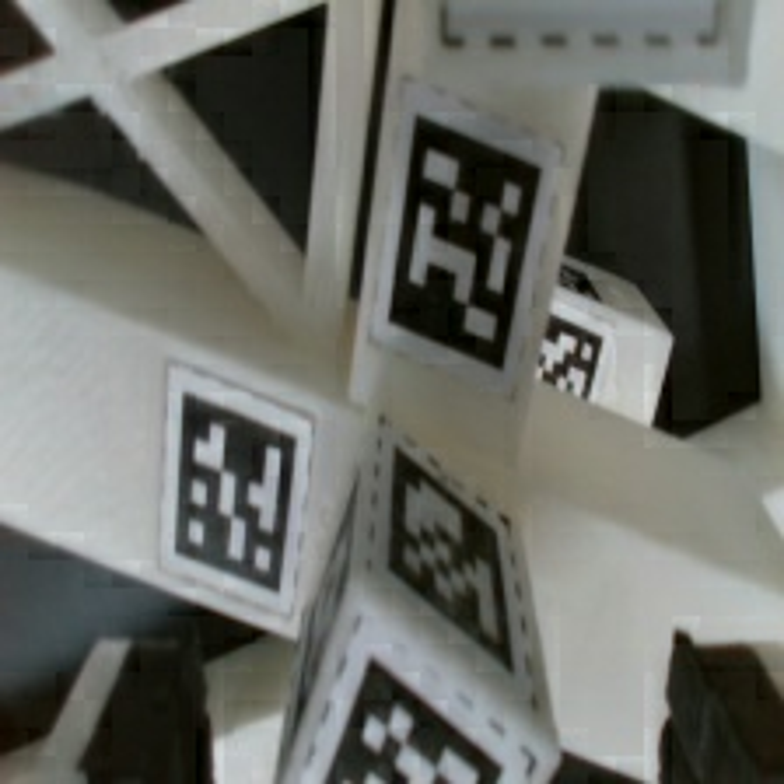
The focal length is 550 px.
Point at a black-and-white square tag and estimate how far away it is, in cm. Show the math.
Position in the image: (239, 460)
Edge pixels: (164, 488), (307, 495)
Size in pixels = sqrt((307 - 164)^2 + (495 - 488)^2) = 143 px
Actual size ≈ 2.6 cm
Distance = focal length * actual size / size in pixels = 550 * 2.6 / 143 = 10.0 cm
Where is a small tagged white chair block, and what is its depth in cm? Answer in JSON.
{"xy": [421, 656], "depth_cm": 6.9}
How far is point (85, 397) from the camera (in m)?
0.096
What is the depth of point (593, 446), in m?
0.110
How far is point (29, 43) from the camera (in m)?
0.178
